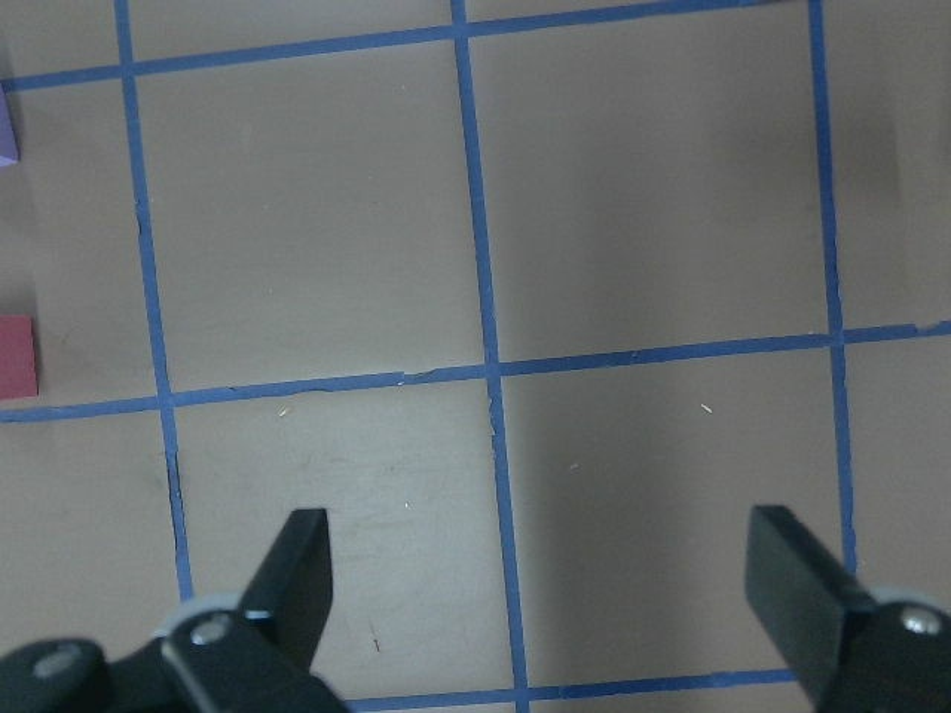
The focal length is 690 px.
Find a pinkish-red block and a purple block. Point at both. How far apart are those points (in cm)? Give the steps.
Pinkish-red block: pixel (18, 363), depth: about 49.1 cm
Purple block: pixel (8, 141), depth: about 49.5 cm
Difference in the image plane: about 15.9 cm
Depth difference = 49.5 - 49.1 = 0.4 cm
Total distance = sqrt(difference in the image plane^2 + depth difference^2) = sqrt(15.9^2 + 0.4^2) = 15.9 cm
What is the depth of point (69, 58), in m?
0.50
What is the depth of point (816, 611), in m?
0.11
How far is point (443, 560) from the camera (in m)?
0.51
